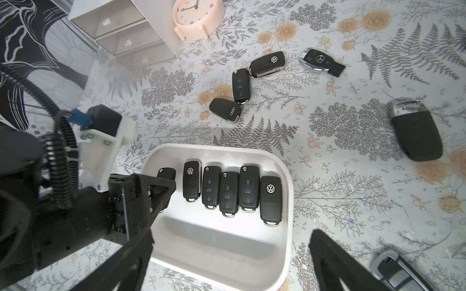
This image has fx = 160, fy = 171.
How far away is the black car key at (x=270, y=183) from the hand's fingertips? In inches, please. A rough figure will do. 7
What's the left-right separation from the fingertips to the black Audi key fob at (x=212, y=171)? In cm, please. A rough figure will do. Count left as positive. +3
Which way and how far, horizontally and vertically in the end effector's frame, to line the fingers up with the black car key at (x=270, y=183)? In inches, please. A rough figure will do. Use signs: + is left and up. [-2, -3]
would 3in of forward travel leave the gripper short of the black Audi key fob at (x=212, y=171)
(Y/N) Y.
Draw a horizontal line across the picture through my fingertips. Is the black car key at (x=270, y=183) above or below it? Above.
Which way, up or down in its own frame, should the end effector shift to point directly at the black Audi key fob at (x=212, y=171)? down
